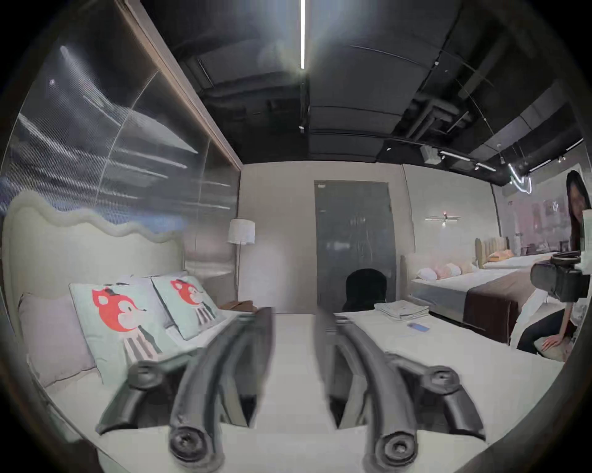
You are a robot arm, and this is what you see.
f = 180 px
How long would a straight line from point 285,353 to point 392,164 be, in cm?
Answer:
That's roughly 371 cm.
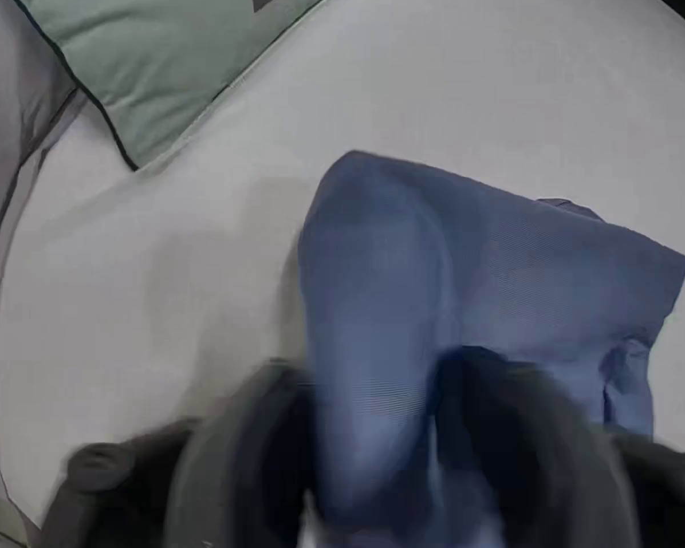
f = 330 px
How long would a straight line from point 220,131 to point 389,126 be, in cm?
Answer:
That's roughly 12 cm.
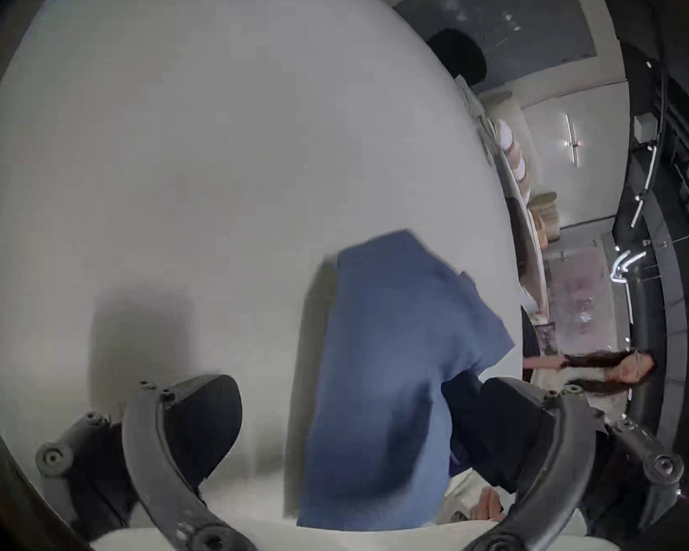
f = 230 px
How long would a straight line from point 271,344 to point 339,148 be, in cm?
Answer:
That's roughly 14 cm.
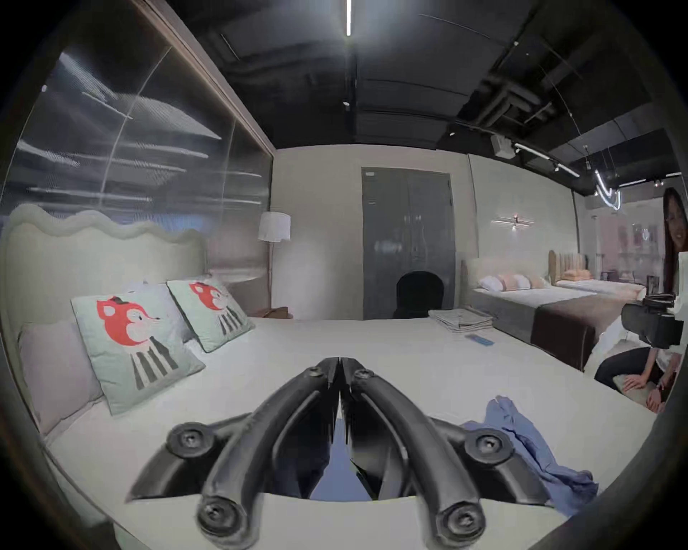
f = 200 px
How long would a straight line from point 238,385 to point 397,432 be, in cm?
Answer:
That's roughly 67 cm.
